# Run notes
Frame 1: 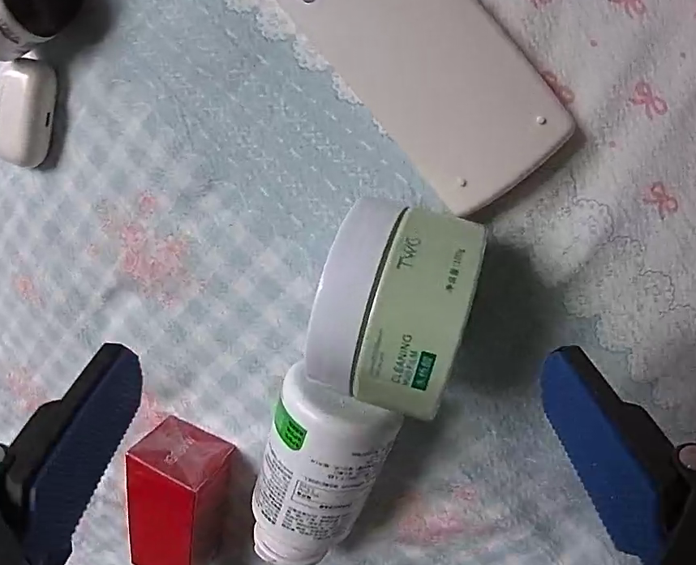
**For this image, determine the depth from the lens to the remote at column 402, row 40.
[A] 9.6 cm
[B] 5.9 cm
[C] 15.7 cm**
C

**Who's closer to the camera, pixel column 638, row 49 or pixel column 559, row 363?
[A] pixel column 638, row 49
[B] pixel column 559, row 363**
B

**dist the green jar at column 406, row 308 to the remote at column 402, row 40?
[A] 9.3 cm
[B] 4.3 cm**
A

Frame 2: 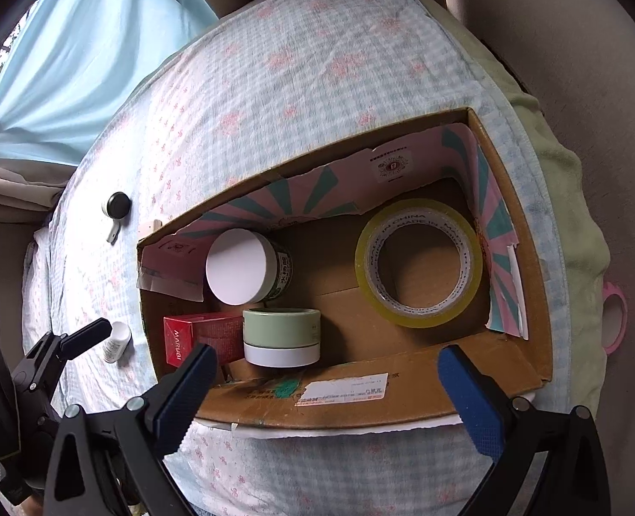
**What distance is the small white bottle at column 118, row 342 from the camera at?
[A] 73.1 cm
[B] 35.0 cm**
B

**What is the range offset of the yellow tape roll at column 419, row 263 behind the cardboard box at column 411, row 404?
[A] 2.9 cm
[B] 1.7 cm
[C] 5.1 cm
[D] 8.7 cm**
D

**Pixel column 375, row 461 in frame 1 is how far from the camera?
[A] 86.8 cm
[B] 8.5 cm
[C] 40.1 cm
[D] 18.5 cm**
D

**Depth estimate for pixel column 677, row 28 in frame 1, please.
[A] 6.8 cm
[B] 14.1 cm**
B

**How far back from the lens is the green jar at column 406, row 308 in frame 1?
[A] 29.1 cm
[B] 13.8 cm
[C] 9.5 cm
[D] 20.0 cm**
B

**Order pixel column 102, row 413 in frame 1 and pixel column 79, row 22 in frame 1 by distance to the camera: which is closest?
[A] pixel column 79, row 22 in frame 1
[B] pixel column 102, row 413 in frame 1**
B

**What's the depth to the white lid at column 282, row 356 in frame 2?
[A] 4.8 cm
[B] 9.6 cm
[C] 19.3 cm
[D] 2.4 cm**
C

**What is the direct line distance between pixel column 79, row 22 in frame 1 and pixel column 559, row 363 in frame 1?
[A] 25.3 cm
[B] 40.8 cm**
A

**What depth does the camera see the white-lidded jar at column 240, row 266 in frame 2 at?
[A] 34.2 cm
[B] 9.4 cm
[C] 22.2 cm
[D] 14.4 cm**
C

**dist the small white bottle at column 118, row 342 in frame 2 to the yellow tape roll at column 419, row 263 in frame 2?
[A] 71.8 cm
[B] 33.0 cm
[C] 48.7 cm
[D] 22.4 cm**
C

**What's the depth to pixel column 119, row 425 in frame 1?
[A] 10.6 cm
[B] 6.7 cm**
A

